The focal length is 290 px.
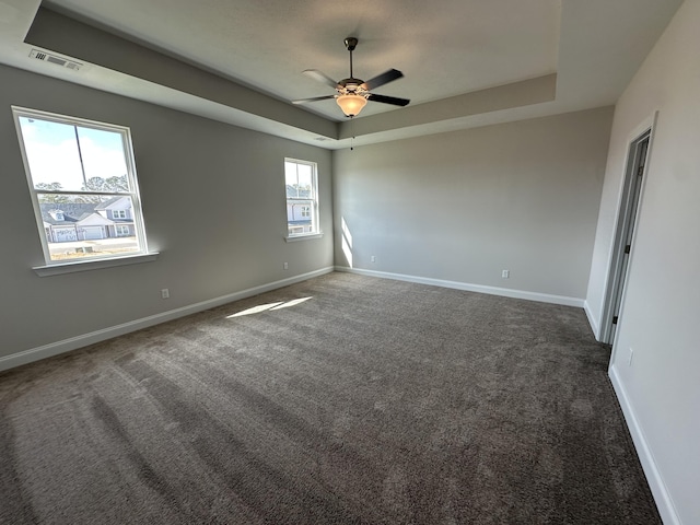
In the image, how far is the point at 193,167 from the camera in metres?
3.89

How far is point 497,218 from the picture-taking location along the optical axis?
181 inches

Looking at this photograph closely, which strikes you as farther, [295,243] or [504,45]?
[295,243]

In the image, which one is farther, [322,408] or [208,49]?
[208,49]

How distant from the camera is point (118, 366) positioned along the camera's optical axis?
2740 millimetres

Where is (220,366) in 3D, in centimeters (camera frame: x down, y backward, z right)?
(99, -273, -123)

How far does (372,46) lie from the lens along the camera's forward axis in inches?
110

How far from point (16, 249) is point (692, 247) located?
4.95m

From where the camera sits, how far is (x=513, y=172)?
14.4 ft

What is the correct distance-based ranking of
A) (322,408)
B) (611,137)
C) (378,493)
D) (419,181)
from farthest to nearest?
(419,181) > (611,137) > (322,408) > (378,493)

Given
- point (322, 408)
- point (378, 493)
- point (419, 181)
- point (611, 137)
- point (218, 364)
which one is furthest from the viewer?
point (419, 181)

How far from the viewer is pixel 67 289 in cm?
299

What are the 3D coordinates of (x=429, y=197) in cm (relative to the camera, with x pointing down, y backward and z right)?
(-117, -516, 142)

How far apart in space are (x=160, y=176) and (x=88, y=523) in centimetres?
337

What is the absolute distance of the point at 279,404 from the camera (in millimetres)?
2215

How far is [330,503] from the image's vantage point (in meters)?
1.46

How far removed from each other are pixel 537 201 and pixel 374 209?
2770 mm

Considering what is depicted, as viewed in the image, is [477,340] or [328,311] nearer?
[477,340]

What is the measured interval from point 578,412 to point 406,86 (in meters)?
3.80

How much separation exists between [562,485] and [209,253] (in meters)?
4.40

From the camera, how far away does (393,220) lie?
5637 millimetres

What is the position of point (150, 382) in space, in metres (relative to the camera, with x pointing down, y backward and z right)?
(1.04, -2.50, -1.73)

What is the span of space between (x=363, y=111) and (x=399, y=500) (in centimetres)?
482
